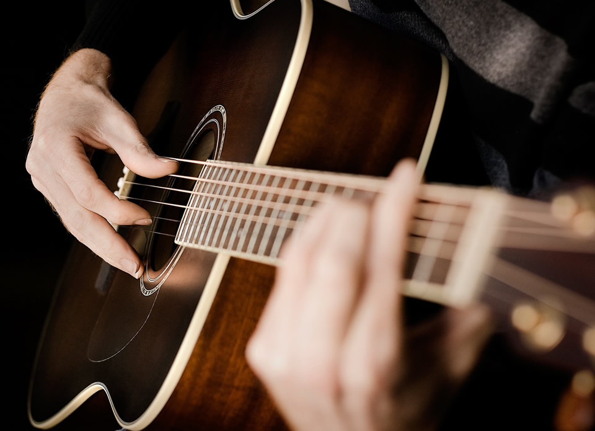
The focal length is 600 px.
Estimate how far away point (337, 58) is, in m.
0.40
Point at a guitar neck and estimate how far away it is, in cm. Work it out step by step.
Location: (294, 195)
Opposite edges: (190, 200), (493, 242)
Size in the image = sqrt((493 - 190)^2 + (242 - 200)^2) = 306 px
Real size: about 16.5 cm
Depth = focal length * real size / size in the image = 600 * 16.5 / 306 = 32.4 cm
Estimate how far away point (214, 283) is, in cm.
37.4
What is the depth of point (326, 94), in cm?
39.8
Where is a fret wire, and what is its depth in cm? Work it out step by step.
Location: (273, 217)
Opposite edges: (260, 255), (287, 177)
Size in the image = sqrt((287 - 260)^2 + (255 - 177)^2) = 83 px
Real size: about 4.6 cm
Depth = focal length * real size / size in the image = 600 * 4.6 / 83 = 33.3 cm
